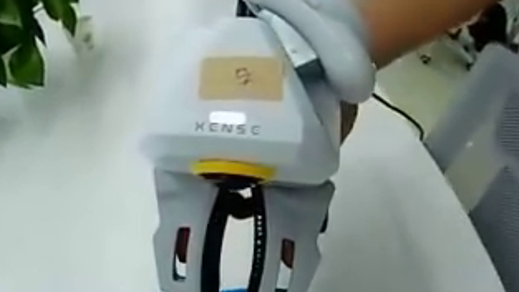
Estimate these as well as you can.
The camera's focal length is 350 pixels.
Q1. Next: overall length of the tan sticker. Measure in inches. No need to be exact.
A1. 1

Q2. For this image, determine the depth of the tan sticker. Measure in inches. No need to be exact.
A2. 4

